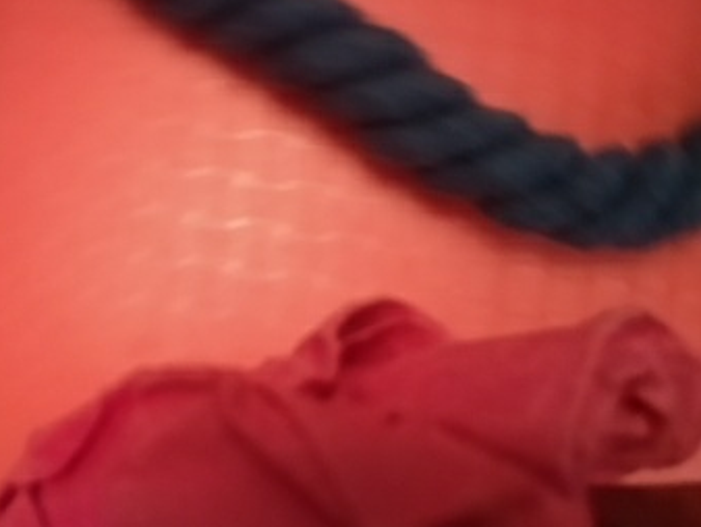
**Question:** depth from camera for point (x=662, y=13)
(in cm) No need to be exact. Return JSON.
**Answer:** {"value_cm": 14}

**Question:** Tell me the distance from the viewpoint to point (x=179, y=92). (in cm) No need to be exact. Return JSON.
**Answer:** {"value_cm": 12}

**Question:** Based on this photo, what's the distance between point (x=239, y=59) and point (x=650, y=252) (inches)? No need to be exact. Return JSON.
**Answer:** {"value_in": 3}

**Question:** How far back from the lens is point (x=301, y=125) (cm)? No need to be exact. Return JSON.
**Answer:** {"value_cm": 12}

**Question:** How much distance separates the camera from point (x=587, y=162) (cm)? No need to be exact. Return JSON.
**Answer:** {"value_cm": 11}

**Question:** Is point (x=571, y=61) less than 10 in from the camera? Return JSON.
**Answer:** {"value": true}

